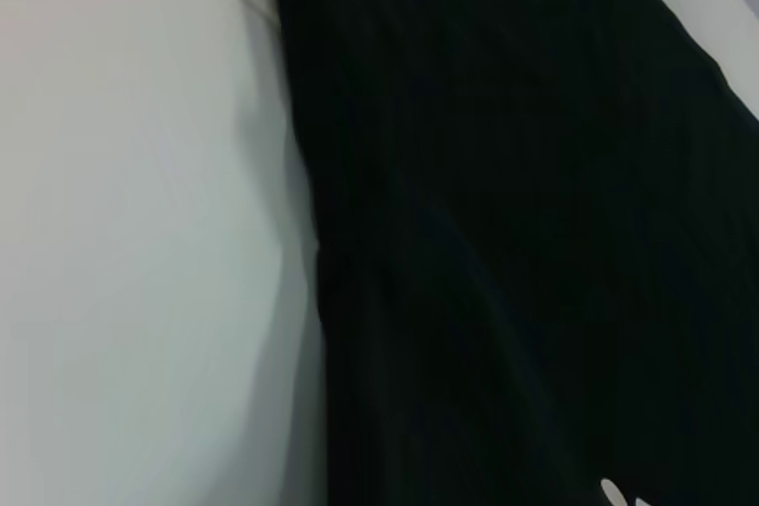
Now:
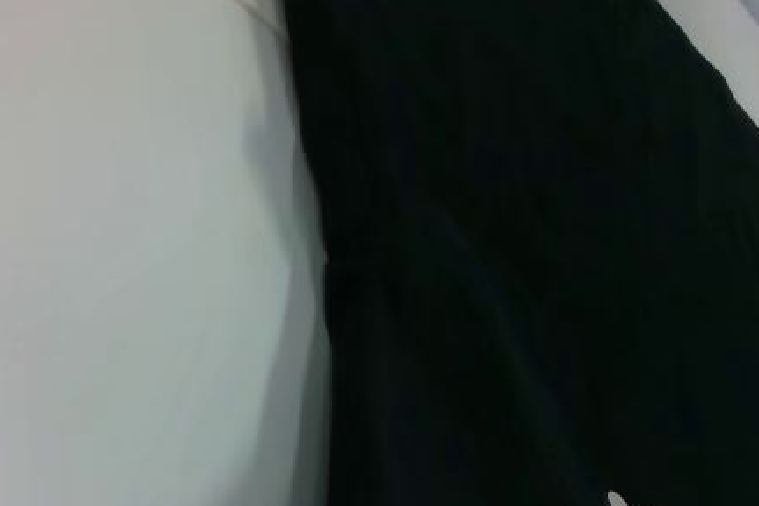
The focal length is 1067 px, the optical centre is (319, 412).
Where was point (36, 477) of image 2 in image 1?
[27, 464]
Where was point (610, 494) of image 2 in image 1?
[603, 482]
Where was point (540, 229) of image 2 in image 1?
[533, 218]
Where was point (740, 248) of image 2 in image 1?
[735, 237]
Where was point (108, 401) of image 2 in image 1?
[99, 389]
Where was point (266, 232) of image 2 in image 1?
[258, 221]
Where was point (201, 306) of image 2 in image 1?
[192, 295]
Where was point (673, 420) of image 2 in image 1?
[667, 409]
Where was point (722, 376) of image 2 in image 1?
[717, 365]
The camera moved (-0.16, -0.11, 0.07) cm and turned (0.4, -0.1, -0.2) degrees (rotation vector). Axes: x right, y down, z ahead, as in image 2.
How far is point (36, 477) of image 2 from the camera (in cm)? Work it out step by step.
In image 1: (27, 464)
Lens distortion: small
Corrected for the turn = (27, 464) rotated by (-0.4, 0.1, 0.2) degrees = (29, 470)
Shift in x = 29 - 36 = -7 px, too small to triangulate
Depth ≈ 19.7 cm
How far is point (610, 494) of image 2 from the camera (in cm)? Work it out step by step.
In image 1: (603, 482)
Lens distortion: small
Corrected for the turn = (603, 482) rotated by (-0.4, 0.1, 0.2) degrees = (605, 491)
Shift in x = 605 - 610 = -5 px, too small to triangulate
Depth ≈ 36.5 cm
